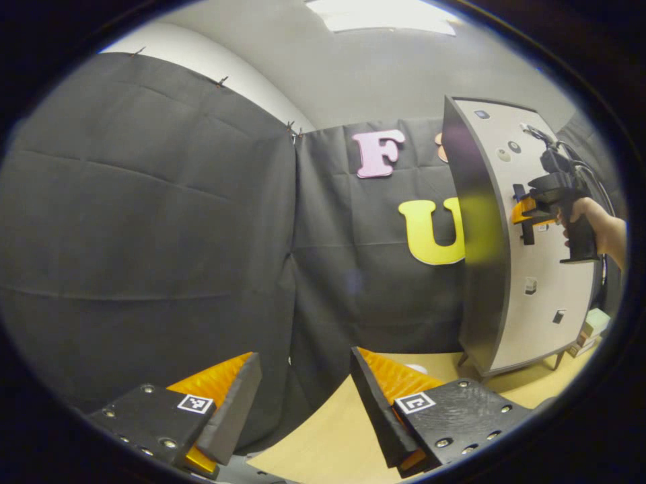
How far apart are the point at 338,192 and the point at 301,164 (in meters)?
0.343

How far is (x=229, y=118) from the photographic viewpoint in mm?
828

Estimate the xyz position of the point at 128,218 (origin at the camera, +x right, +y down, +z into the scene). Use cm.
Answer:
(-55.4, -8.0, 42.5)

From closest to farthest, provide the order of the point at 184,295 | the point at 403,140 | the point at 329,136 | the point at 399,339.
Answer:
the point at 184,295 → the point at 399,339 → the point at 403,140 → the point at 329,136

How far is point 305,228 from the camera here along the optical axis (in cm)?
113.2

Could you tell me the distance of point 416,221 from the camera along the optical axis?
0.964m

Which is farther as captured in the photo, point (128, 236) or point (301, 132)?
point (301, 132)

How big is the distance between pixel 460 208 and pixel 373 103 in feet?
8.076

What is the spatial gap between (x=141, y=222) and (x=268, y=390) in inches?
38.70

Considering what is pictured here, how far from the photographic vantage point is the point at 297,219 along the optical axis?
116.0 centimetres

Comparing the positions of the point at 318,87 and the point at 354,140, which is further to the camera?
the point at 318,87

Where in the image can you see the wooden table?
[333, 437]

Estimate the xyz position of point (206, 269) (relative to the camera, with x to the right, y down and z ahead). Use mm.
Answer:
(-409, 109, 671)

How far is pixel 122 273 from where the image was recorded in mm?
394

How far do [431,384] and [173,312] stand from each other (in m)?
0.708

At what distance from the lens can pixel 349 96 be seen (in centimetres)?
217.0

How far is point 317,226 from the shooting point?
44.06 inches

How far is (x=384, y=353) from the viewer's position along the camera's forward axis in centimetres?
90.5
